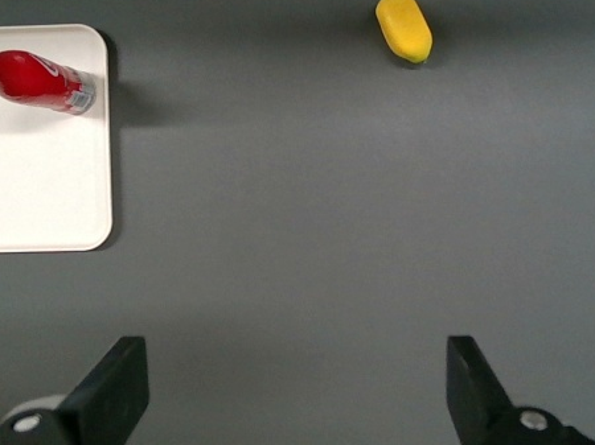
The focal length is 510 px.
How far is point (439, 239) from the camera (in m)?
0.61
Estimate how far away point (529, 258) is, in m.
0.61
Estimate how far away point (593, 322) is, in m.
0.61
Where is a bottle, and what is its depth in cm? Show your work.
Position in the image: (21, 77)
Opposite edges: (13, 101), (29, 53)
Apparent size = sqrt((29 - 13)**2 + (101 - 53)**2) = 51 px
True size ~ 4.8 cm
Depth = focal length * true size / apparent size = 510 * 4.8 / 51 = 48.0 cm
